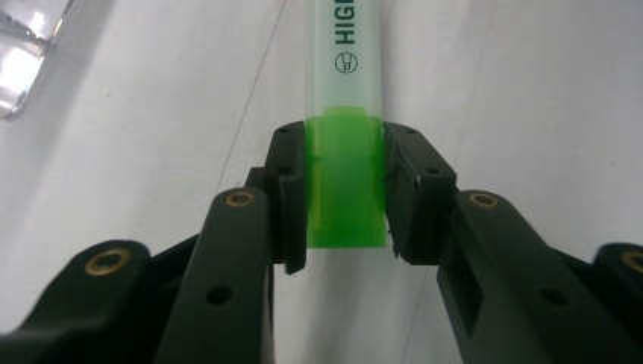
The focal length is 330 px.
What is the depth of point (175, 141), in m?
0.15
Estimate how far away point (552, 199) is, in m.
0.13
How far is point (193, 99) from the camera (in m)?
0.15
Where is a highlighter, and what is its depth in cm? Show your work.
Position in the image: (343, 152)
Endpoints: (305, 124), (382, 123)
Size in pixels = sqrt((382 - 305)**2 + (124 - 123)**2) = 77 px
Real size ~ 2.2 cm
Distance from the camera = focal length * real size / size in pixels = 330 * 2.2 / 77 = 9.4 cm
